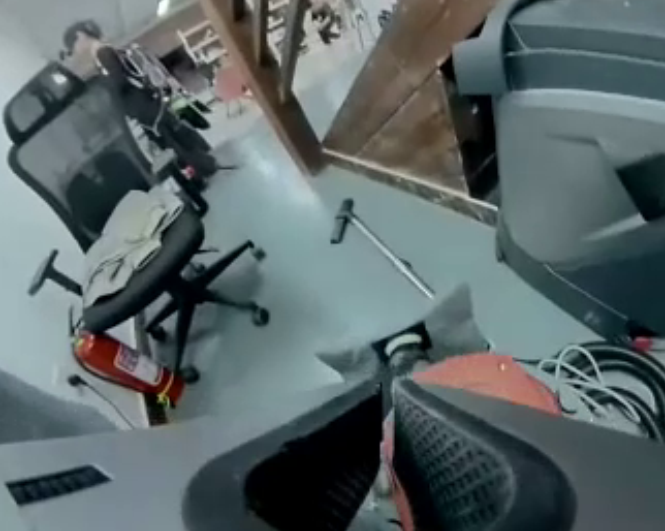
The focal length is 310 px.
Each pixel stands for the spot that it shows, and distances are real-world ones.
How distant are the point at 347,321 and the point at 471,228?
1.834 ft

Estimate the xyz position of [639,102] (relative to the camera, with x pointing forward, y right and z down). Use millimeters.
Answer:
(233, 370, -192)

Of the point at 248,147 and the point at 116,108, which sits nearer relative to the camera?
the point at 116,108

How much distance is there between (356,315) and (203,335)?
71.9cm

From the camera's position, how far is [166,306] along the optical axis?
139.2 cm

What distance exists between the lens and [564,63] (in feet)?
0.991

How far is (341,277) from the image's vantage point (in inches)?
47.43

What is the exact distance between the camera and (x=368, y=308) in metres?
1.058

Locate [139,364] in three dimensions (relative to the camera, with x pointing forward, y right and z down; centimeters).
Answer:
(106.6, -70.7, 37.0)

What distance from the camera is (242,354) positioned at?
1.184 meters

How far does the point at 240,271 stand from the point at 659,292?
5.067 ft

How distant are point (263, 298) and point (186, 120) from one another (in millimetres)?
1899

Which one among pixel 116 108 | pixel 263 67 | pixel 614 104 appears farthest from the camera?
pixel 263 67

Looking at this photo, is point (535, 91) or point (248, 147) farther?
point (248, 147)

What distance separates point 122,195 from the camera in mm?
1187

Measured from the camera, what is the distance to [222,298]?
4.174ft

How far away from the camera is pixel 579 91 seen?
306 mm

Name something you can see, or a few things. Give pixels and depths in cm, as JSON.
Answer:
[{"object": "red vacuum cleaner", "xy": [496, 383], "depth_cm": 32.1}, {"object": "large grey machine", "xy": [659, 172], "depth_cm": 25.7}]
